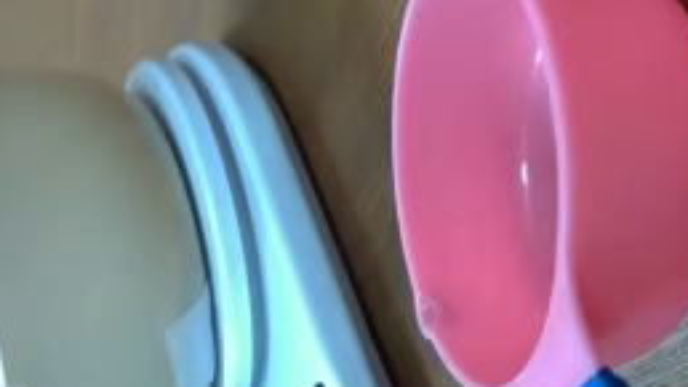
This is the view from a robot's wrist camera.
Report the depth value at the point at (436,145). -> about 6.6 inches
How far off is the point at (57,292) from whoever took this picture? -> about 10.1 inches
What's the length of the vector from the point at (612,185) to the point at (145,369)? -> about 7.8 inches
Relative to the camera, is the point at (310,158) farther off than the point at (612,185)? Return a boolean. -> true
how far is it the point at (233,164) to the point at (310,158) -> about 1.0 inches
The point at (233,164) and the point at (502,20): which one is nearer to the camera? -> the point at (502,20)
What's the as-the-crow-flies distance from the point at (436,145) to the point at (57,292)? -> about 5.4 inches
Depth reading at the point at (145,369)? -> about 10.9 inches
